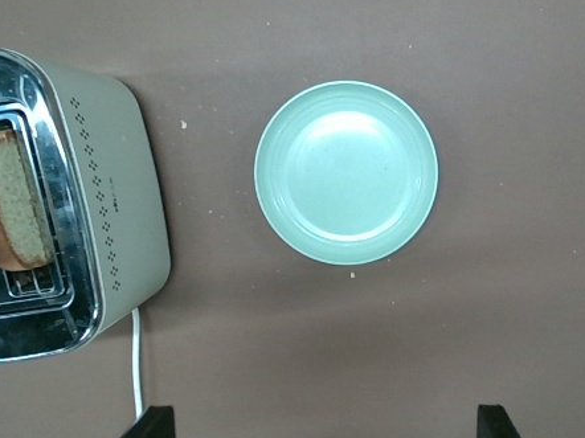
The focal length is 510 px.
You point straight at the toaster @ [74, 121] after moving 22.3 centimetres to the left and 12.3 centimetres up.
Horizontally, the slice @ [1, 200] is offset from the gripper to the left.
The approach-axis offset between the TCP and the slice @ [1, 200] is 20.5 centimetres.
Along where the gripper points, the separation between its tips and the toaster is 26.2 centimetres.
